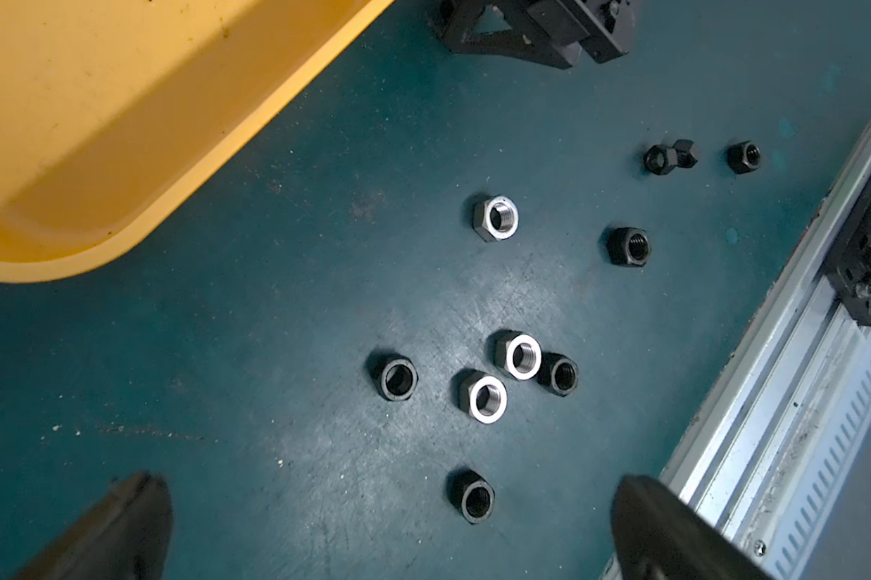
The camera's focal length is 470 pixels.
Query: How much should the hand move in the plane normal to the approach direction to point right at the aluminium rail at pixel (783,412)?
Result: It's 12 in right and 7 in down in the gripper's frame.
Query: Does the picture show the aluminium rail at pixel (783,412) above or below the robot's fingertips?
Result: In the picture, the aluminium rail at pixel (783,412) is above the robot's fingertips.
